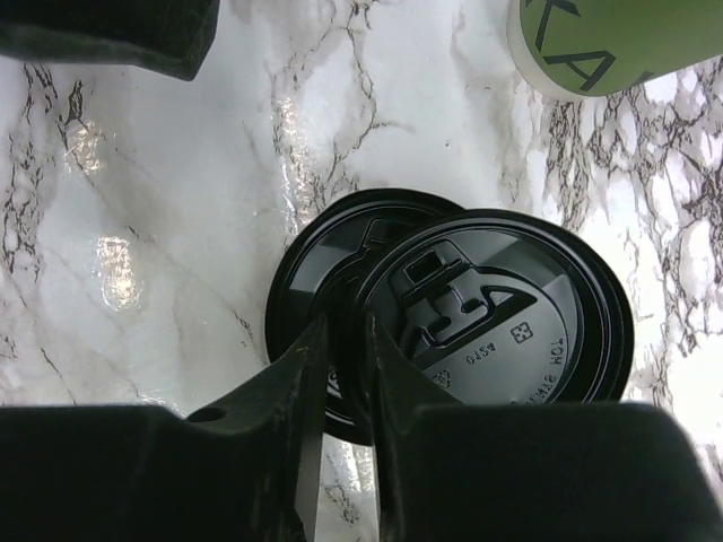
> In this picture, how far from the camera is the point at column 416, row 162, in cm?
Roughly 18.7 centimetres.
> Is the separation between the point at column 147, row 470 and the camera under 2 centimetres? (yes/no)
No.
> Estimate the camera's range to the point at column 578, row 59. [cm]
That's 16.6 centimetres.
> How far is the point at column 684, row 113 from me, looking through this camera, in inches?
Maybe 8.6 inches.
